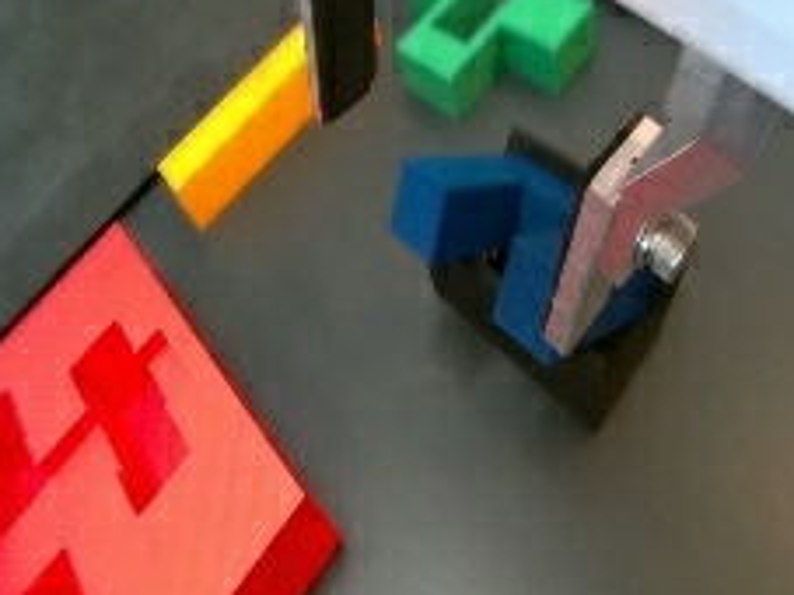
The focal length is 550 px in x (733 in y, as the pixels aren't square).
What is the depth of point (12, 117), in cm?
44.0
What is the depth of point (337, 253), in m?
0.385
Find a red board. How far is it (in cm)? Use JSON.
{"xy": [141, 540], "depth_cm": 26.2}
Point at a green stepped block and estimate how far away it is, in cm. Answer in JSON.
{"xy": [550, 43], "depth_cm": 37.7}
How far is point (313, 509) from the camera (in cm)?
25.8
